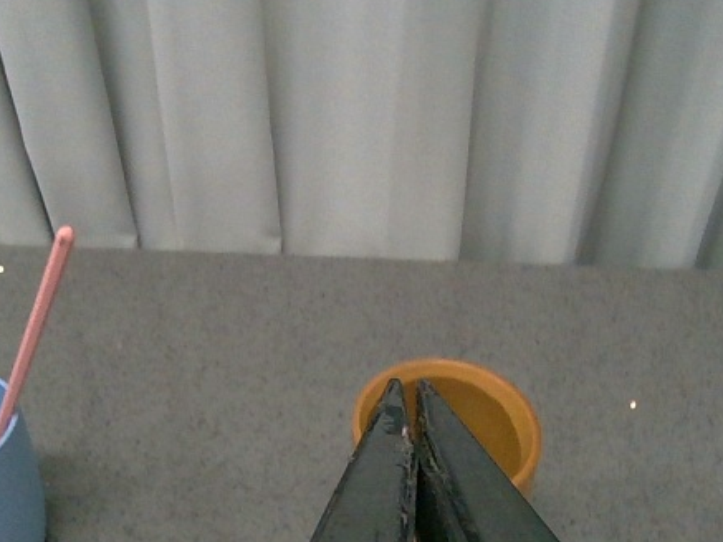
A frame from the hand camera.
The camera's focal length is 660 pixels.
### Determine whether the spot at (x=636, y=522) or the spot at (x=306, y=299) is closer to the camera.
the spot at (x=636, y=522)

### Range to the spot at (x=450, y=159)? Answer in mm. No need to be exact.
about 576 millimeters

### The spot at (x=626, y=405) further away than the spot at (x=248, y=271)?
no

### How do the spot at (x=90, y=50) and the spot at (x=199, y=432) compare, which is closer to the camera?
the spot at (x=199, y=432)

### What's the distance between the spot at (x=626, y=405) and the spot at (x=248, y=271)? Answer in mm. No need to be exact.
about 330 millimeters

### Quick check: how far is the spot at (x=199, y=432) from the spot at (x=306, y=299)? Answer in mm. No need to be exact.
about 160 millimeters

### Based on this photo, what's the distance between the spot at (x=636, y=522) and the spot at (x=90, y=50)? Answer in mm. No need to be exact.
about 520 millimeters

